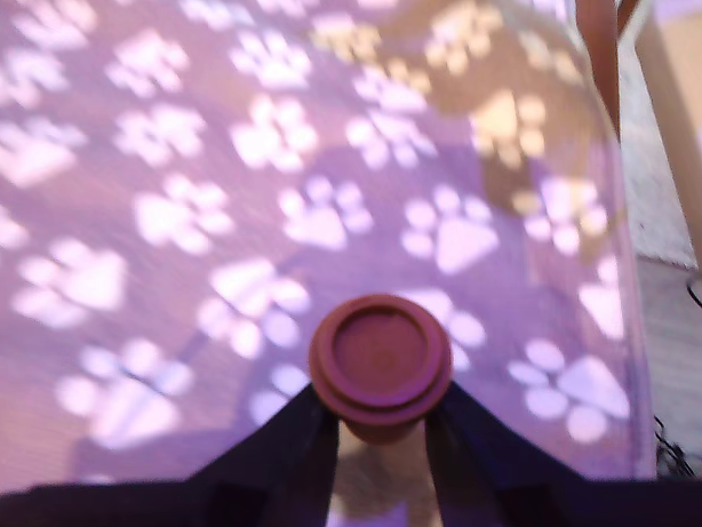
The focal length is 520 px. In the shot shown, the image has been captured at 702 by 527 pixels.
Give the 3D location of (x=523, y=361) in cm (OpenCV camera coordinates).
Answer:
(5.8, 3.3, 17.6)

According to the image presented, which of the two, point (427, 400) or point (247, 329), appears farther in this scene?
point (247, 329)

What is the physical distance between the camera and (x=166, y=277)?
19.4 centimetres

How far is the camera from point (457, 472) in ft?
0.308

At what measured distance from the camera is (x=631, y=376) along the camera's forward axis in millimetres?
173

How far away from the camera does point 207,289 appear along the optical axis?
191mm

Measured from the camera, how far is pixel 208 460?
15.8cm

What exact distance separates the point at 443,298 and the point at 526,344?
0.107ft

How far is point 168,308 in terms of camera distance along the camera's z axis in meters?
0.186

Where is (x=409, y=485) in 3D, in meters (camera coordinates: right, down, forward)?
(0.018, 0.066, 0.156)

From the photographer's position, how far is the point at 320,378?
9.8cm

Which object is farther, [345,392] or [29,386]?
[29,386]

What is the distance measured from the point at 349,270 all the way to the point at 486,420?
0.349 ft

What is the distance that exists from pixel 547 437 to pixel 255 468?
0.110m

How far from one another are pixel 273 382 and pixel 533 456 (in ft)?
0.336

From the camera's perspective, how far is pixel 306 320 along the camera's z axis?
0.606 feet

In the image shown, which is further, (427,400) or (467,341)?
(467,341)

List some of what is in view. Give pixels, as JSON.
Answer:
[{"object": "purple paw-print worktop", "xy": [194, 196]}]
